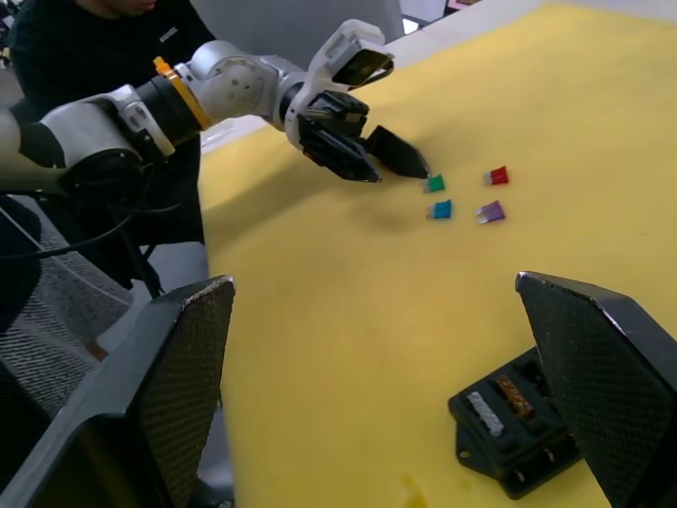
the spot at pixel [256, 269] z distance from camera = 342 mm.
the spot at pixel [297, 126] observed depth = 357 mm.
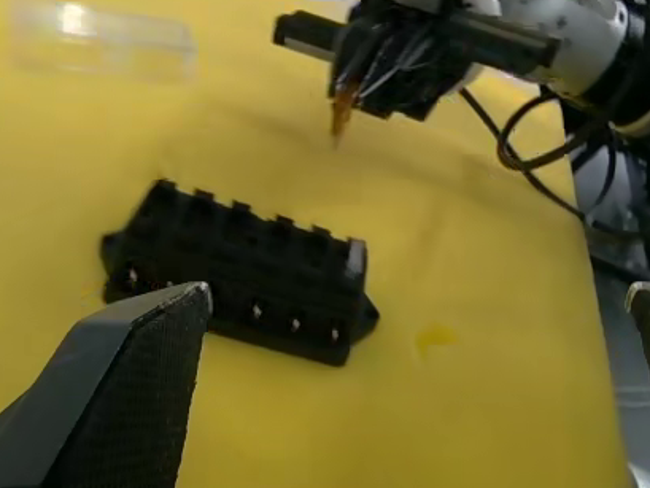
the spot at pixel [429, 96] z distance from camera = 284 mm.
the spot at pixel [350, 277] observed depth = 240 mm.
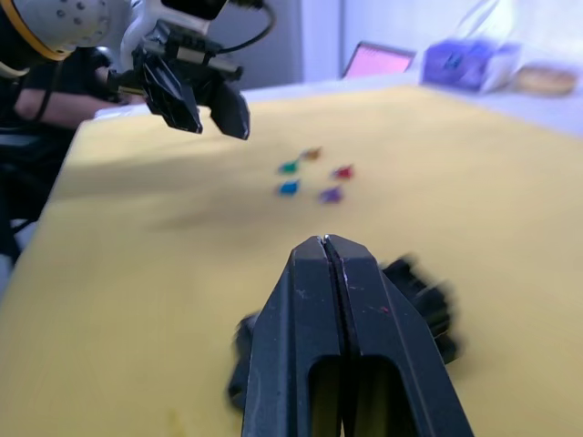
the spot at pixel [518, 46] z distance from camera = 619 mm.
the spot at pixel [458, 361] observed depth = 157 mm.
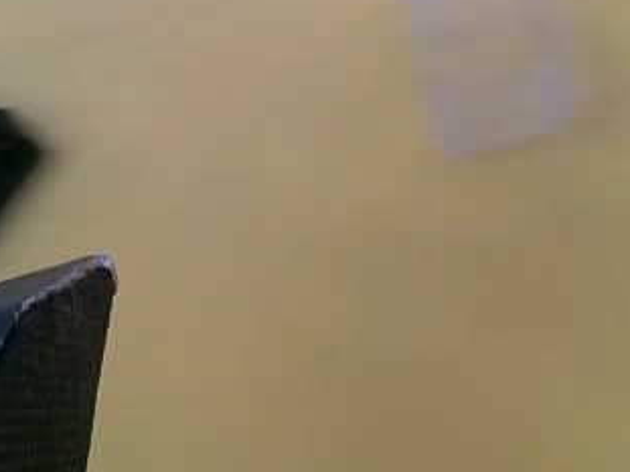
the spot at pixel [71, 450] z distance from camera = 85 mm.
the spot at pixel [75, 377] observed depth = 88 mm.
